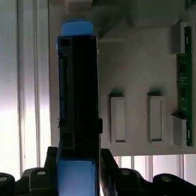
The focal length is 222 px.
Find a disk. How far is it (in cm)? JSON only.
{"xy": [78, 94], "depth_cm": 11.9}
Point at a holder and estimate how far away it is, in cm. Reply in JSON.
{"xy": [139, 60], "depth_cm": 27.2}
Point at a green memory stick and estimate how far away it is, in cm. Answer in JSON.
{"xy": [183, 83], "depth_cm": 25.9}
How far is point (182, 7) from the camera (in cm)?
27.3
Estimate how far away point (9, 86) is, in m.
0.28
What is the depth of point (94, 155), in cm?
11.9
